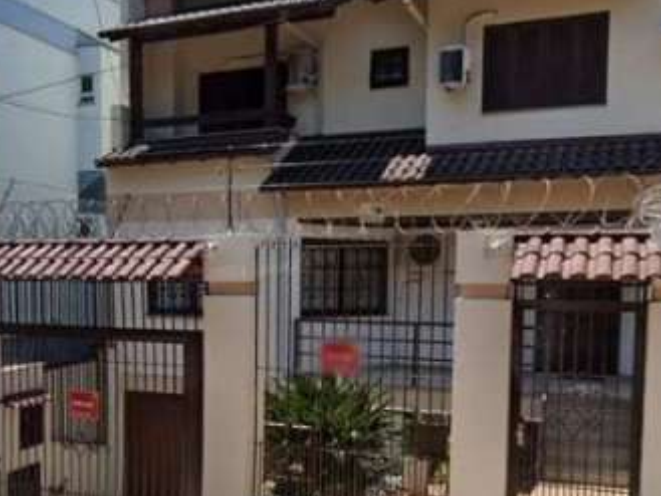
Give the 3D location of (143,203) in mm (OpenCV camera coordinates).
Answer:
(-3424, -788, 13491)

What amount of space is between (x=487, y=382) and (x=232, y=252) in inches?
101

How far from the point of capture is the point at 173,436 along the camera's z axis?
8889mm

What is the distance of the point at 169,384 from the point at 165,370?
12.0 inches

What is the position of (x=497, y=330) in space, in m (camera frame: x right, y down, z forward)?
(1.38, 0.69, 6.14)

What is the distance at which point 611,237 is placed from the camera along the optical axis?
5978mm

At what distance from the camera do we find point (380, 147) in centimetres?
1282

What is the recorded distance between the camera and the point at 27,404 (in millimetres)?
8505

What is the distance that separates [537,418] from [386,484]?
159 cm

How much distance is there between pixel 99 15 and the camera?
17437 mm

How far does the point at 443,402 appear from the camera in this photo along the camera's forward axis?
342 inches

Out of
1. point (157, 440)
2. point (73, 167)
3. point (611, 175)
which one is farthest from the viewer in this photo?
point (73, 167)

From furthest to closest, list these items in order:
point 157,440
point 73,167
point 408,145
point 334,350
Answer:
point 73,167, point 408,145, point 157,440, point 334,350

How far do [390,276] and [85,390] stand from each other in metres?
5.48

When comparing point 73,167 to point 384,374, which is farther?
point 73,167

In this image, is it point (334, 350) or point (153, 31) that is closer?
point (334, 350)

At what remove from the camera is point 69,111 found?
1628 cm

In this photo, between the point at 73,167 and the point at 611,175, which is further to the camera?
the point at 73,167

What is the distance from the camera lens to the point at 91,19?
56.5ft

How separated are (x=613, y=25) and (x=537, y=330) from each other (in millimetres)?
6686

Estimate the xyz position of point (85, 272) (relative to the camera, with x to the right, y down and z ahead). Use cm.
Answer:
(-237, 24, 706)

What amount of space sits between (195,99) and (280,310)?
7.49 m

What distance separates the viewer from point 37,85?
1513cm
